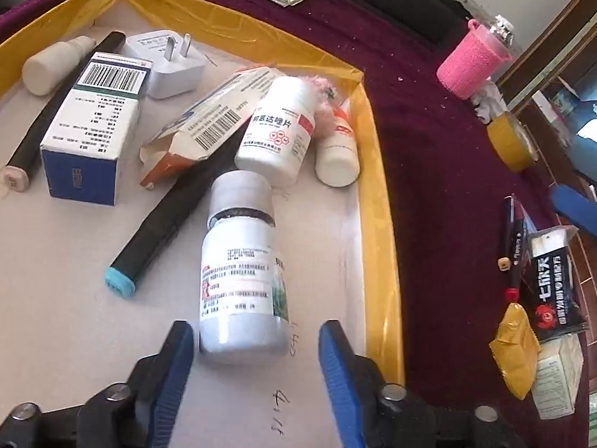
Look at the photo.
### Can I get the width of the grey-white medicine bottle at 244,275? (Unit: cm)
approximately 3.2 centimetres

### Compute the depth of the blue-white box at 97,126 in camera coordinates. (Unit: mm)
approximately 120 millimetres

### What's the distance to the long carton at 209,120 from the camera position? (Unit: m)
approximately 0.155 metres

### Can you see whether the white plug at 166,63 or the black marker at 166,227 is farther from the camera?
the white plug

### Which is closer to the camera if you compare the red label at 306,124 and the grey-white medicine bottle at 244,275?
the grey-white medicine bottle

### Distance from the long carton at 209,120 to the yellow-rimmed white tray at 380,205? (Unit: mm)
approximately 99 millimetres

